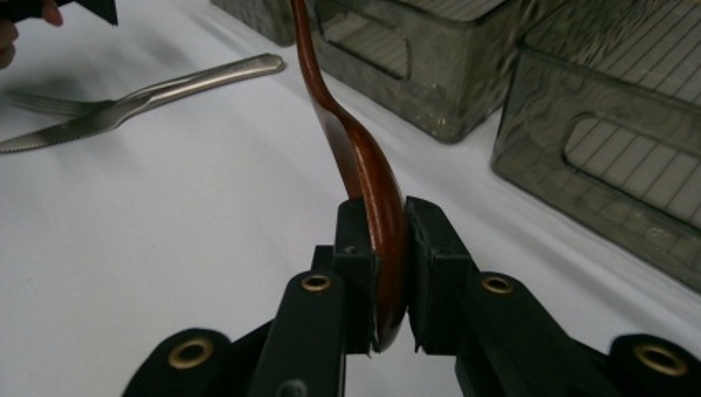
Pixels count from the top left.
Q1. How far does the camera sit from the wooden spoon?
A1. 3.5 in.

